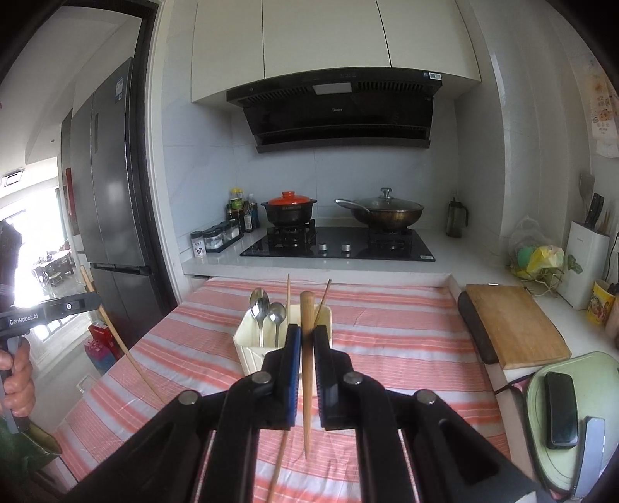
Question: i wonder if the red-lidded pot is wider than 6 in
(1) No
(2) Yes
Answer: (2)

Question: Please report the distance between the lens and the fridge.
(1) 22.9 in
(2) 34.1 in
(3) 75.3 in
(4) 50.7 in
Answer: (2)

